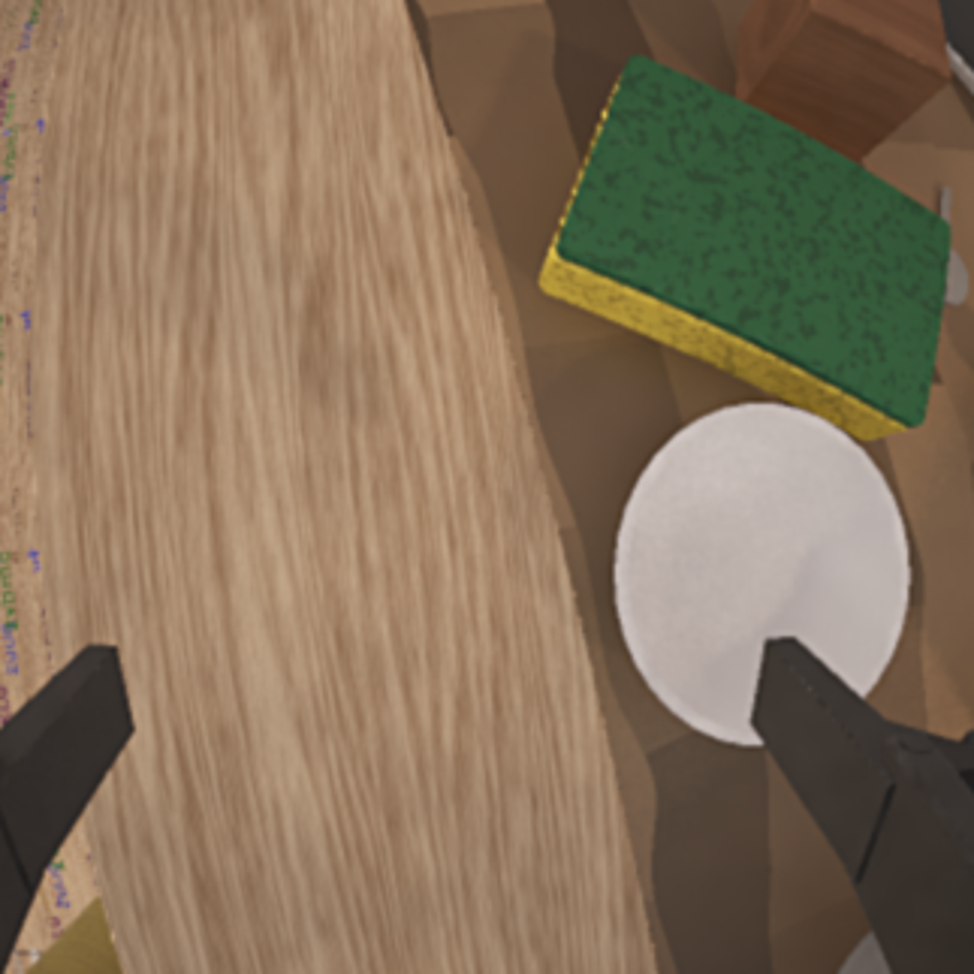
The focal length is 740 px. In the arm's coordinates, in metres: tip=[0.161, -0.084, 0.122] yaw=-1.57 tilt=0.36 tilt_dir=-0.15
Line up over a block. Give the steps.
Block: at (842, 58)
Where the gripper would land: (426, 648)
Error right in the image ≈ 0.117 m
Error up in the image ≈ 0.165 m
Image right, in the arm's axes = (cos(yaw), sin(yaw)) = (cos(-1.57), sin(-1.57)) = (0.001, -1.000)
Image up, in the arm's axes = (-sin(yaw), cos(yaw)) = (1.000, 0.001)
Move = error right * image right + error up * image up = 0.117 * (0.001, -1.000) + 0.165 * (1.000, 0.001) = (0.165, -0.117) m
Target = tip + move = (0.161, -0.084) + (0.165, -0.117) = (0.326, -0.201) m
Length of the move = sqrt(0.165^2 + (-0.117)^2) = 0.202 m
Lined up before the move (within 0.02 m)? 0.202 >= 0.02, so no
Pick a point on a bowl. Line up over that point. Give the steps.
Bowl: at (758, 562)
Where the gripper would land: (426, 648)
Error right in the image ≈ 0.091 m
Error up in the image ≈ 0.021 m
Image right, in the arm's axes = (cos(yaw), sin(yaw)) = (cos(-1.57), sin(-1.57)) = (0.001, -1.000)
Image up, in the arm's axes = (-sin(yaw), cos(yaw)) = (1.000, 0.001)
Move = error right * image right + error up * image up = 0.091 * (0.001, -1.000) + 0.021 * (1.000, 0.001) = (0.021, -0.091) m
Target = tip + move = (0.161, -0.084) + (0.021, -0.091) = (0.182, -0.175) m
Length of the move = sqrt(0.021^2 + (-0.091)^2) = 0.093 m
Lined up before the move (within 0.02 m)? 0.093 >= 0.02, so no
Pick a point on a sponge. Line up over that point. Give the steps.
Sponge: at (755, 251)
Where the gripper would land: (426, 648)
Error right in the image ≈ 0.084 m
Error up in the image ≈ 0.102 m
Image right, in the arm's axes = (cos(yaw), sin(yaw)) = (cos(-1.57), sin(-1.57)) = (0.001, -1.000)
Image up, in the arm's axes = (-sin(yaw), cos(yaw)) = (1.000, 0.001)
Move = error right * image right + error up * image up = 0.084 * (0.001, -1.000) + 0.102 * (1.000, 0.001) = (0.102, -0.084) m
Target = tip + move = (0.161, -0.084) + (0.102, -0.084) = (0.263, -0.168) m
Length of the move = sqrt(0.102^2 + (-0.084)^2) = 0.132 m
Lined up before the move (within 0.02 m)? 0.132 >= 0.02, so no
